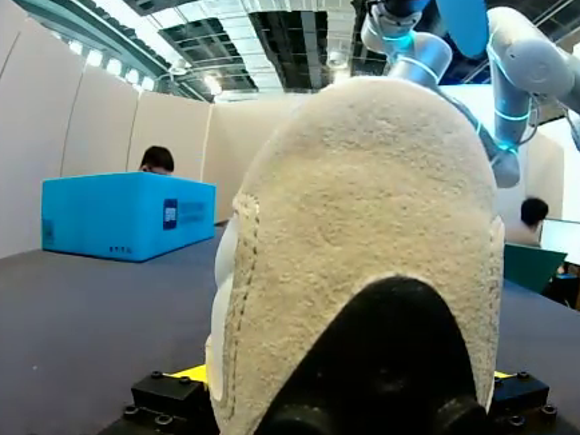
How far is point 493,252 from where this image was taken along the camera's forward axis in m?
0.052

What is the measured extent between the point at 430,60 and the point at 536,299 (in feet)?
1.561

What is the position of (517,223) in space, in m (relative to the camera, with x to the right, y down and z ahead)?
(1.638, -0.009, 1.571)

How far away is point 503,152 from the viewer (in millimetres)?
538

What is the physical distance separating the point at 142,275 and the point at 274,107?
256.3cm

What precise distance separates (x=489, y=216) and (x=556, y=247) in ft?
8.304

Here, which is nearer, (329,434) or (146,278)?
(329,434)

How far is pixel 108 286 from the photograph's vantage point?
0.278m

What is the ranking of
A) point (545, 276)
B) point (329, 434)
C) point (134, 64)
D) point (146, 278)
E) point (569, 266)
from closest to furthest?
point (329, 434) < point (146, 278) < point (545, 276) < point (569, 266) < point (134, 64)

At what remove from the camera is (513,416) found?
0.040 m

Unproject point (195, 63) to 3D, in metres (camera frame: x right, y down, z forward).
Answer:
(-2.215, -3.433, 5.384)

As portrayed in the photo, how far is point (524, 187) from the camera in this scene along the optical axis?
1719mm

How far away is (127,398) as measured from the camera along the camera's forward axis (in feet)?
0.353

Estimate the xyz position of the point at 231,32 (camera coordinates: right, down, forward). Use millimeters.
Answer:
(-1218, -3400, 4326)

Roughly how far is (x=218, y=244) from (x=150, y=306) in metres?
0.397

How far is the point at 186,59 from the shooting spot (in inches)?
202.52

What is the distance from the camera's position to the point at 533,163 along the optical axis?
1.764m

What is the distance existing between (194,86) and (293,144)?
274.86 inches

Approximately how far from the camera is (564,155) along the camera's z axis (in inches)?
72.34

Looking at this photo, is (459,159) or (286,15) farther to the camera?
(286,15)

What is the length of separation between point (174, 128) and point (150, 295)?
268.3 cm

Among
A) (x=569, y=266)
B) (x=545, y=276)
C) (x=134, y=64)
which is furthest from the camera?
(x=134, y=64)
